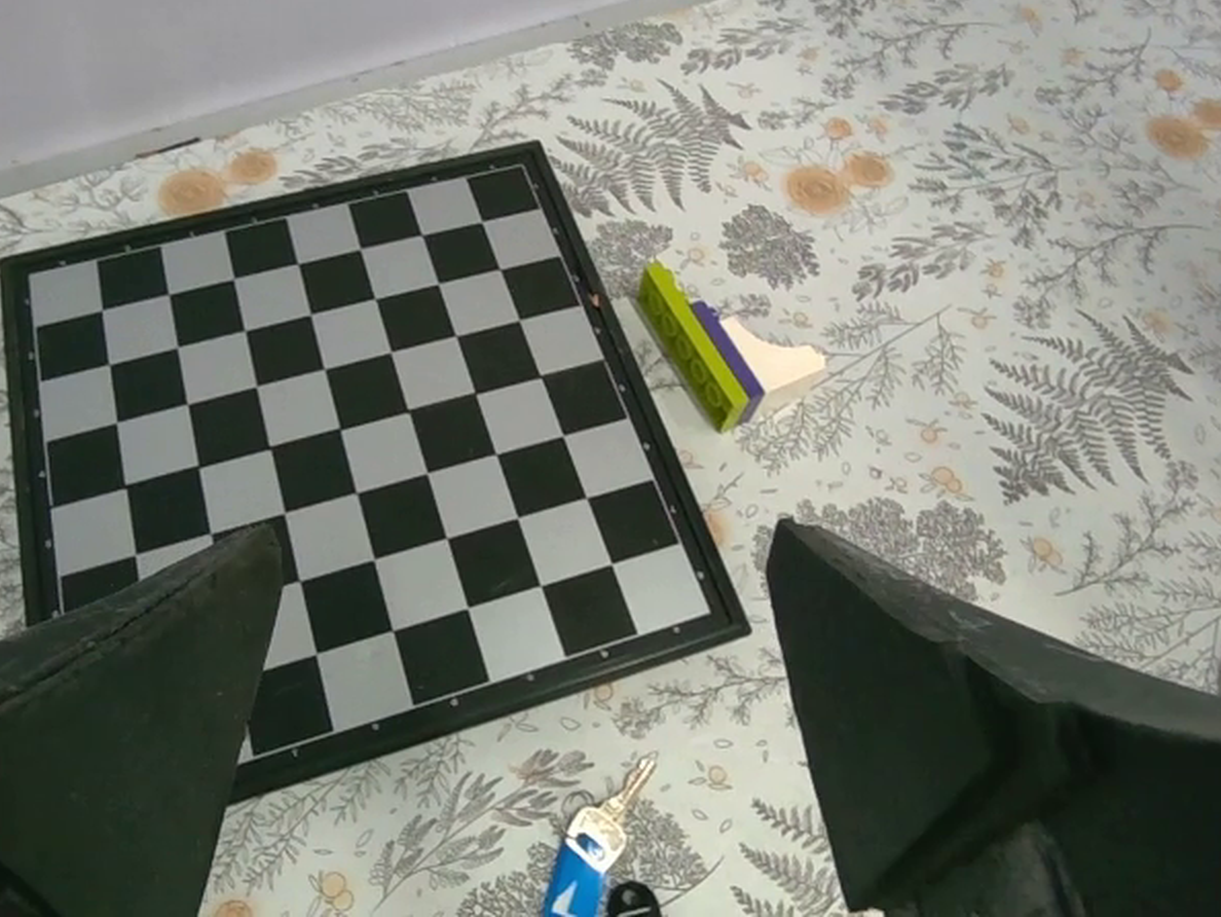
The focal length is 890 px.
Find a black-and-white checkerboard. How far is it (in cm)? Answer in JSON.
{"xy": [325, 362], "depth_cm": 46.3}
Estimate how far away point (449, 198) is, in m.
0.516
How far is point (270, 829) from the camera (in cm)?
38.3
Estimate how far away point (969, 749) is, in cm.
8.0
